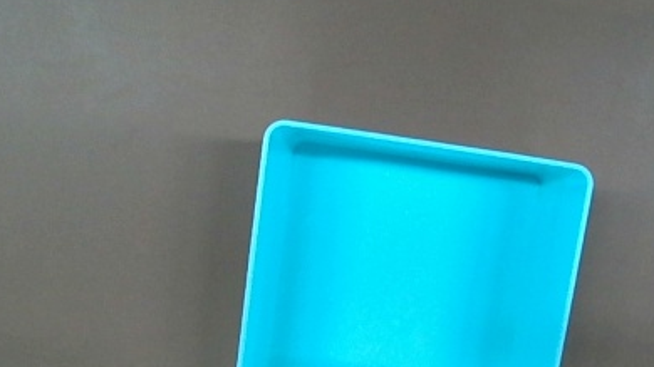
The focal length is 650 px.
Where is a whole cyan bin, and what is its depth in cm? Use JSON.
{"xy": [413, 263], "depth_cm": 57.3}
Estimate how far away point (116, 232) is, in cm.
56.3
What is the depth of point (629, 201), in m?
0.570
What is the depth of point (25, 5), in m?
0.539
